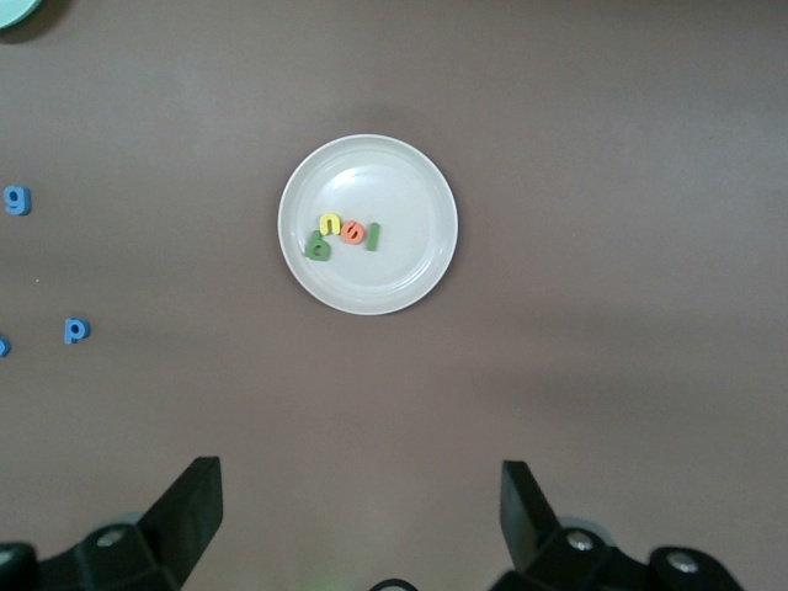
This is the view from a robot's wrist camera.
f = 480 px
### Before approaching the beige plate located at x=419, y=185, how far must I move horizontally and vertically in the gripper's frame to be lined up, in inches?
1.5 in to the right, 5.6 in up.

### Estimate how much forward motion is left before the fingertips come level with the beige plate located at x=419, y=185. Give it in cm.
Around 38.7 cm.

